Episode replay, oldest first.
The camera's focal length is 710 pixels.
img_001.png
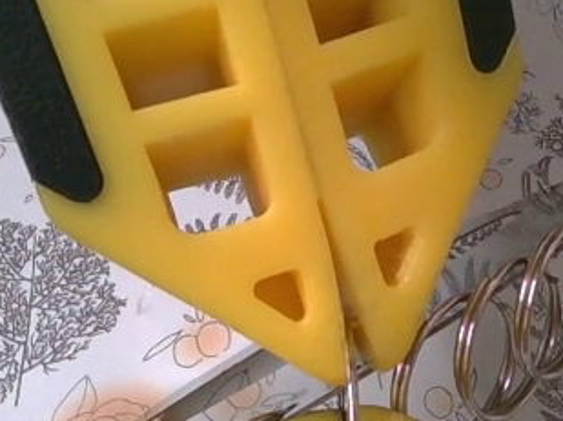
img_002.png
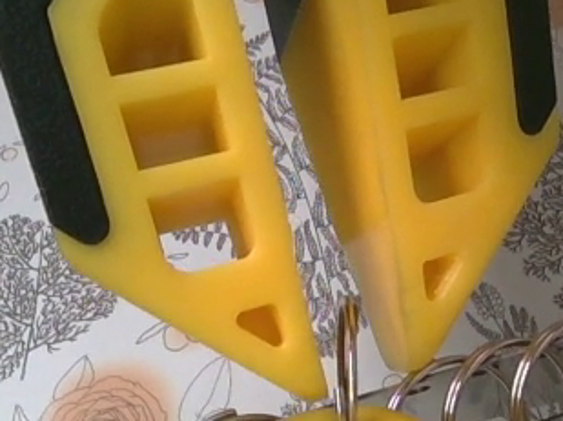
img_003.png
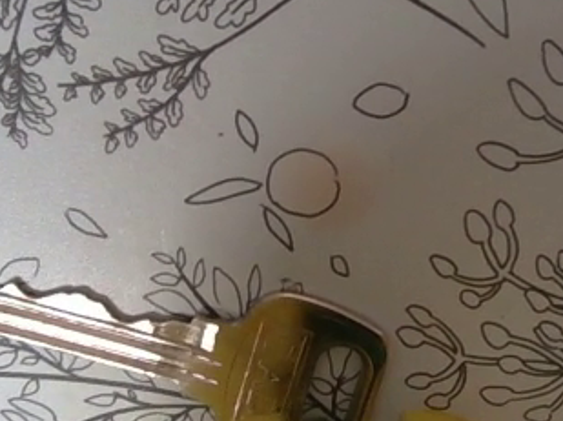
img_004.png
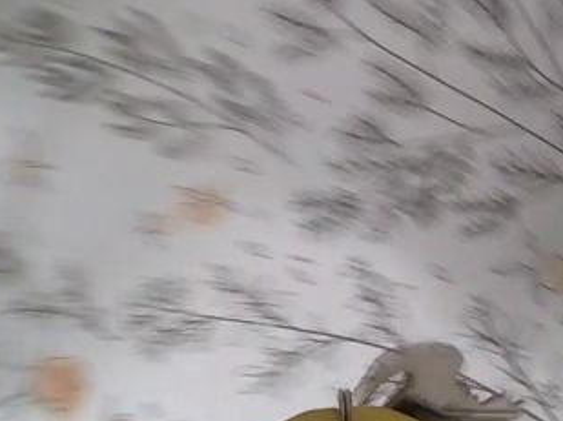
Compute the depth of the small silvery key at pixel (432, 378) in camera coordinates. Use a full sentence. Measured from the camera, the small silvery key at pixel (432, 378) is 0.181 metres away.
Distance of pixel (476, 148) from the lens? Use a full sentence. By my estimate, pixel (476, 148) is 0.179 metres from the camera.
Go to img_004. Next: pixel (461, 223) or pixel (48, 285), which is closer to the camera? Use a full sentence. In the depth comparison of pixel (461, 223) and pixel (48, 285), the closer one is pixel (461, 223).
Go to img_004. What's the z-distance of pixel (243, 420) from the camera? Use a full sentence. The camera depth at pixel (243, 420) is 0.199 metres.
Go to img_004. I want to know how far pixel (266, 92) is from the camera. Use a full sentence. Seen from the camera, pixel (266, 92) lies at a depth of 0.199 metres.
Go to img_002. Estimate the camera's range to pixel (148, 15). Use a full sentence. From where the picture was taken, pixel (148, 15) is about 0.085 metres away.
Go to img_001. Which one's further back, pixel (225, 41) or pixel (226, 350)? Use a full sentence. Of the pair pixel (225, 41) and pixel (226, 350), the one farther out is pixel (226, 350).
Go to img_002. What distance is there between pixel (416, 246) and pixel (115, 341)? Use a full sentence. Pixel (416, 246) and pixel (115, 341) are 0.170 metres apart.
